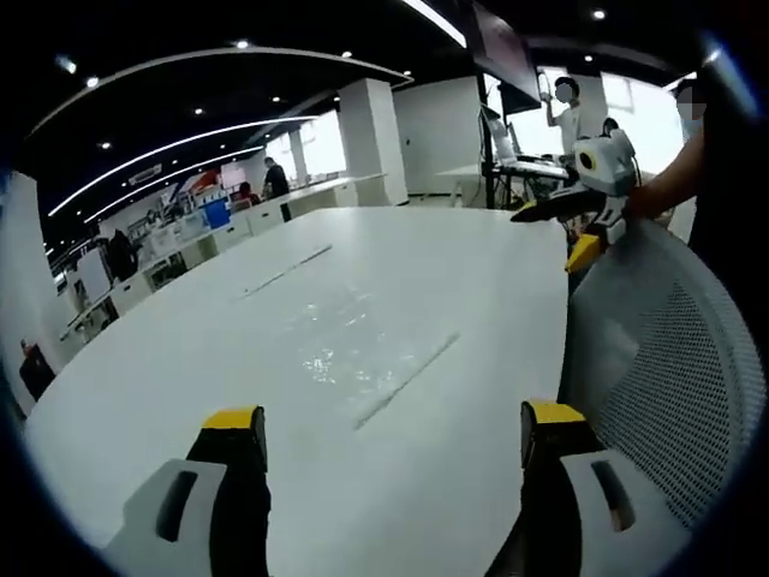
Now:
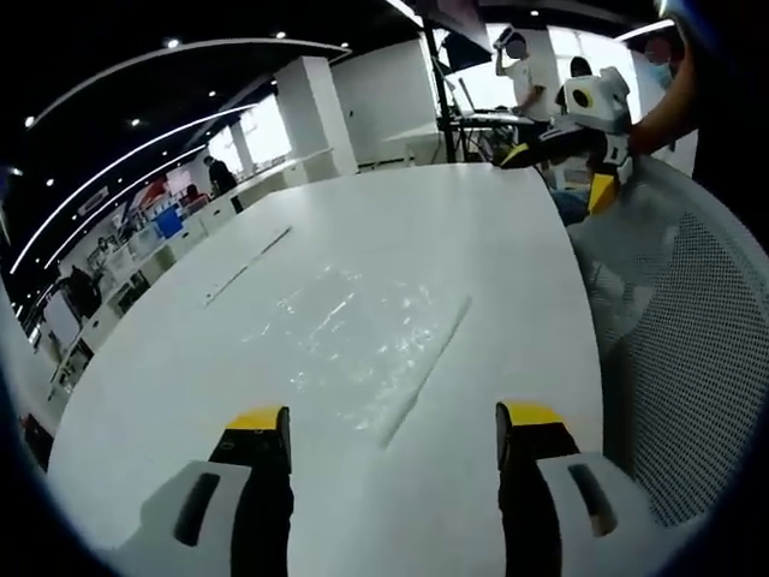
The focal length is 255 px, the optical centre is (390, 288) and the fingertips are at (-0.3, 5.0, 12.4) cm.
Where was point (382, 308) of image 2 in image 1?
[389, 327]
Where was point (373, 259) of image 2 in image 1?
[393, 287]
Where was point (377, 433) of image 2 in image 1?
[354, 418]
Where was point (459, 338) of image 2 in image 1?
[442, 359]
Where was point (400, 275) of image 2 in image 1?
[412, 305]
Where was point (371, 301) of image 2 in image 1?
[382, 321]
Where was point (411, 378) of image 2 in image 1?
[393, 382]
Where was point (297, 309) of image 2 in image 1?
[320, 319]
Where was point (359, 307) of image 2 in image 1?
[371, 323]
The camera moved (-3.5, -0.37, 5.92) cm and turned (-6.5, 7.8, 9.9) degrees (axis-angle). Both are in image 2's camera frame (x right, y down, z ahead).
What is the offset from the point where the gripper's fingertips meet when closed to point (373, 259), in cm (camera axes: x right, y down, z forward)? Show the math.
Match in image 1: (393, 287)
Lens distortion: small
Corrected for the turn = (393, 287) rotated by (6.5, -7.8, -9.9) degrees = (355, 260)
Disparity in x = 355 - 373 = -18 px
Pixels from centre = 355 - 390 = -35 px
Depth = (focal length * move right - pixels from centre * move ahead) / disparity = (255 * (-3.5) - (-35) * 5.92) / (-18) = (-892.5 - (-207.2)) / (-18) = -685.3 / (-18) = 38.1 cm
Right of the camera: about -2.7 cm
Down from the camera: about -4.4 cm
Offset = (right, down, depth) - fingertips = (-2.7, -4.4, 38.1) - (-0.3, 5.0, 12.4) = (-2.4, -9.4, 25.7) cm
If I closed now, would that point be between the fingertips? no
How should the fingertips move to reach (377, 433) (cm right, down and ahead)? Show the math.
Match in image 1: (354, 418)
Lens distortion: large, but it mostly cancels out here
Corrected for the turn = (354, 418) rotated by (6.5, -7.8, -9.9) degrees = (341, 393)
Disparity in y = 393 - 433 = -40 px
Pixels from centre = 393 - 288 = 105 px
Depth = (focal length * move down - pixels from centre * move ahead) / disparity = (255 * (-0.37) - 105 * 5.92) / (-40) = (-94.35 - 621.6) / (-40) = -715.95 / (-40) = 17.9 cm
Right of the camera: about -1.0 cm
Down from the camera: about 11.5 cm
Offset = (right, down, depth) - fingertips = (-1.0, 11.5, 17.9) - (-0.3, 5.0, 12.4) = (-0.7, 6.5, 5.5) cm
If I closed now, would that point be between the fingertips? no
